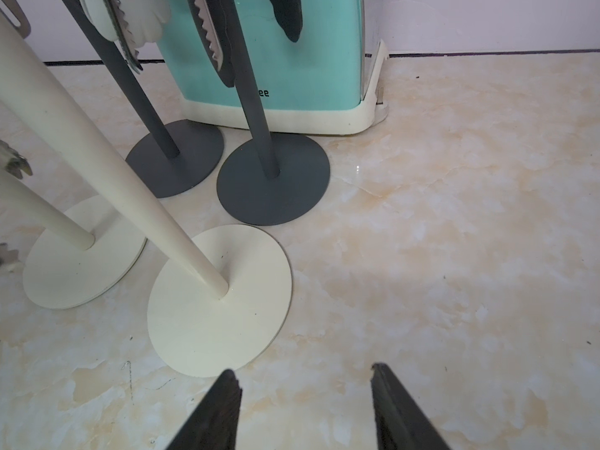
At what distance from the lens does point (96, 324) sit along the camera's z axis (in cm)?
27.5

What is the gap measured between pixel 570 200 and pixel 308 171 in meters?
0.269

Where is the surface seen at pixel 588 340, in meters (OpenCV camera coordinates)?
(0.220, 0.082, 0.210)

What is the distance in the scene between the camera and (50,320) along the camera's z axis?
0.284 metres

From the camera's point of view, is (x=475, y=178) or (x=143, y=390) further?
(x=475, y=178)

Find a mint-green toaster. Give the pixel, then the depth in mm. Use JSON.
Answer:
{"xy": [305, 47], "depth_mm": 281}

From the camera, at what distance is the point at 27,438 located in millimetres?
230

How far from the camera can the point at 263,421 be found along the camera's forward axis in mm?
213

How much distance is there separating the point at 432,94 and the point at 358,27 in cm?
17.7

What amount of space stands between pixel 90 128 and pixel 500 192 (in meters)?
0.344

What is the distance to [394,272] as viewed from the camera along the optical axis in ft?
0.853

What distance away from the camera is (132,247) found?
316 millimetres

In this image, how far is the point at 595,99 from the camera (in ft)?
1.112

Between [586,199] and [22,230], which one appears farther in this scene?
[22,230]

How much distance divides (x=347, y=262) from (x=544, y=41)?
0.475 meters

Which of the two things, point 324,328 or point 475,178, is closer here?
point 324,328

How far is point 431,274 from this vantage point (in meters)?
0.254

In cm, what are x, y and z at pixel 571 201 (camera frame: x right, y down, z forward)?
(26.8, -2.1, 27.2)
